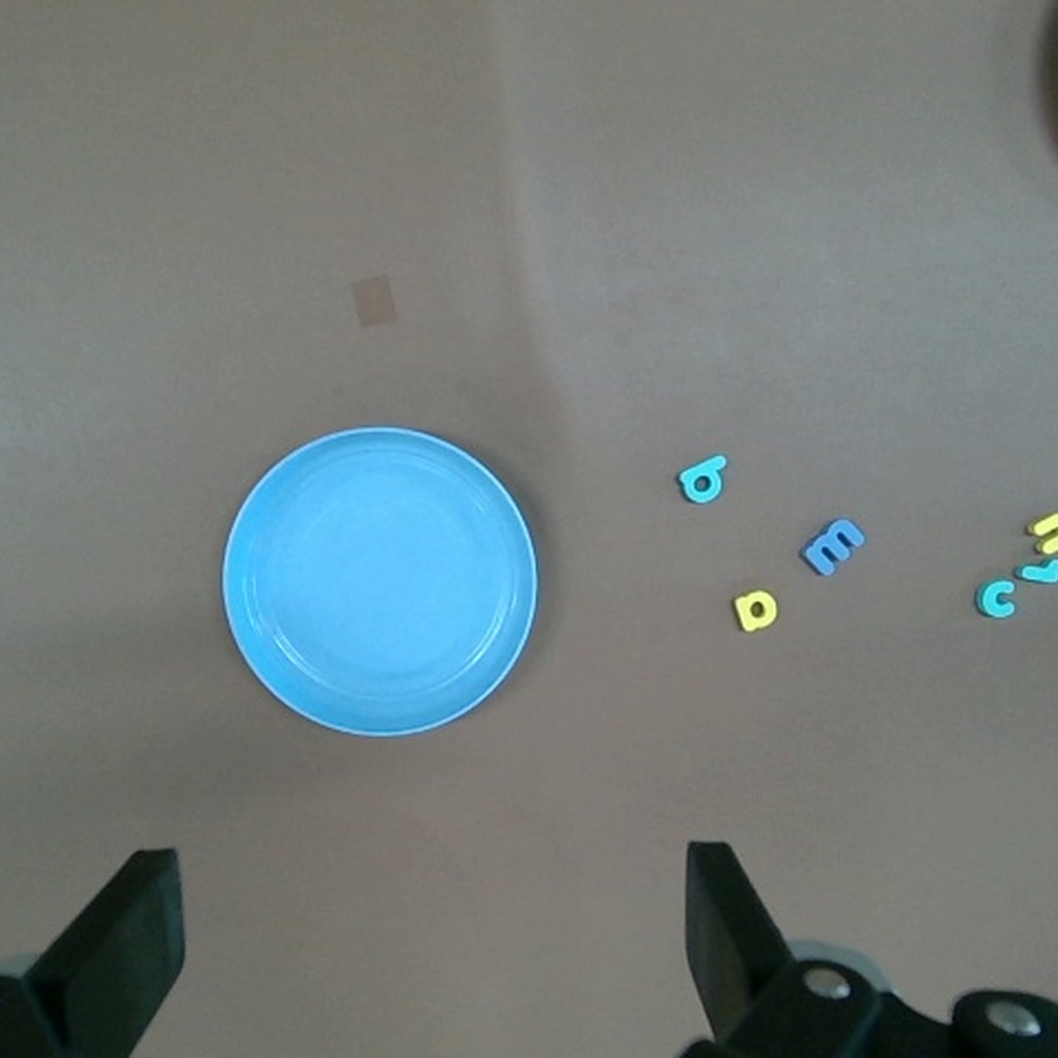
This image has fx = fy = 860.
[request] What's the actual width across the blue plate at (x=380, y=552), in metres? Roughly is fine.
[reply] 0.20 m
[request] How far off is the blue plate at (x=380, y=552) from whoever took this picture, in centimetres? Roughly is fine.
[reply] 56 cm
